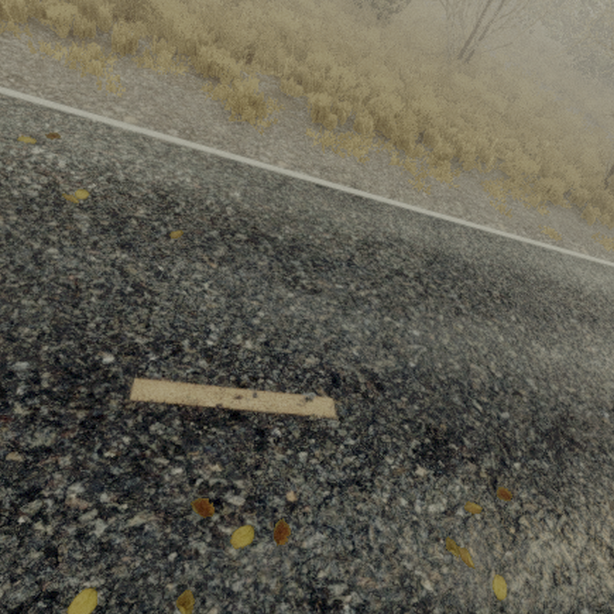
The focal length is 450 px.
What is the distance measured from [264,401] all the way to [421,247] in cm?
338

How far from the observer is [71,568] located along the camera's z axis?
2444 millimetres

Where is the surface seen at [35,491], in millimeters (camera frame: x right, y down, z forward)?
(-1490, 1026, 2623)

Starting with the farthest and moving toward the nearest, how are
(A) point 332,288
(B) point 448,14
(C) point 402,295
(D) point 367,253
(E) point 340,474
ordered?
(B) point 448,14, (D) point 367,253, (C) point 402,295, (A) point 332,288, (E) point 340,474

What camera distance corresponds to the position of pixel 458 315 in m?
5.06

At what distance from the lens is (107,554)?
253 cm

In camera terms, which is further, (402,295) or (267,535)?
(402,295)

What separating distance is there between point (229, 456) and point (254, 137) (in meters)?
5.07

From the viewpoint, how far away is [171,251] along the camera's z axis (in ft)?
13.9

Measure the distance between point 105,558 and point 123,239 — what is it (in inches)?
102

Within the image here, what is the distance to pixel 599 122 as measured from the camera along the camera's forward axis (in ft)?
59.8

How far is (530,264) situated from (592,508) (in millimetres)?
3857

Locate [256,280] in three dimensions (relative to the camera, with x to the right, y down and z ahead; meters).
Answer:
(-0.47, -0.25, 4.34)

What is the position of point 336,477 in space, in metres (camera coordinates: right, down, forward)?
(0.22, 1.23, 3.24)

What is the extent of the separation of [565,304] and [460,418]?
3.31 m

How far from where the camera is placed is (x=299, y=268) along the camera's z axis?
15.4ft

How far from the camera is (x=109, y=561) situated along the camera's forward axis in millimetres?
2514

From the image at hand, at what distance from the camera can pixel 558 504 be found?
12.2 ft

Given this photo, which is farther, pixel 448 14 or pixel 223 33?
pixel 448 14

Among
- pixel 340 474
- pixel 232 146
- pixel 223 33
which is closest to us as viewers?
pixel 340 474

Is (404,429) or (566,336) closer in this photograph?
(404,429)

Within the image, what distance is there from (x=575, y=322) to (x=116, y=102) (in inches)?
266

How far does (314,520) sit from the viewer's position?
118 inches
